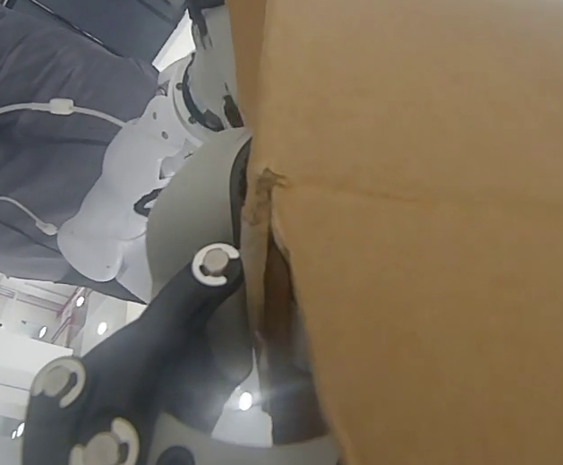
* **lens-to-spot at column 432, row 174 distance (inches):** 3.1
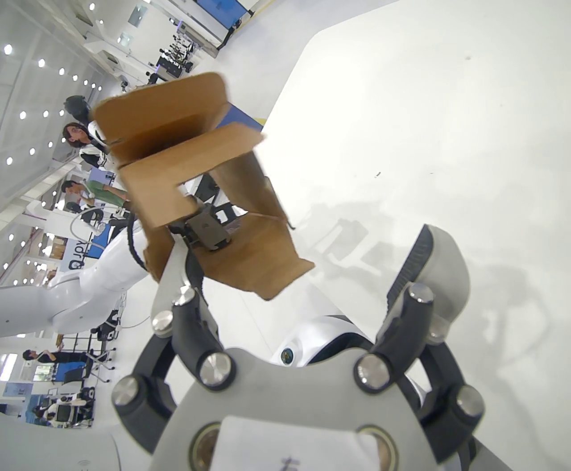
* **lens-to-spot at column 128, row 341 distance (inches):** 140.3
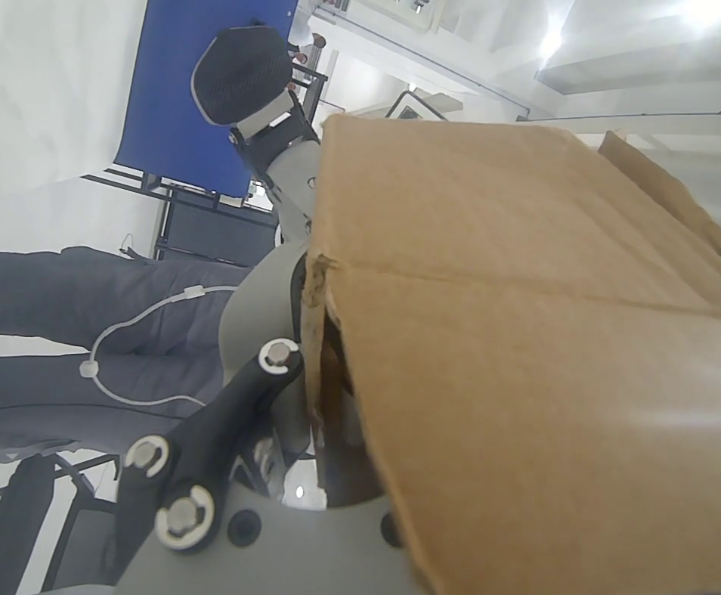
* **lens-to-spot at column 19, row 55 distance (inches):** 7.9
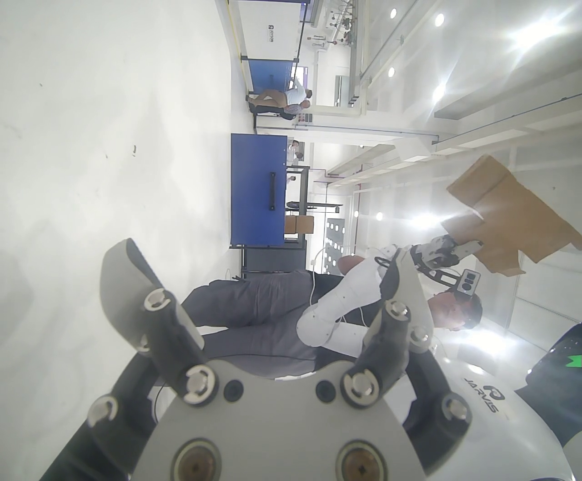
* **lens-to-spot at column 295, row 216 distance (inches):** 38.9
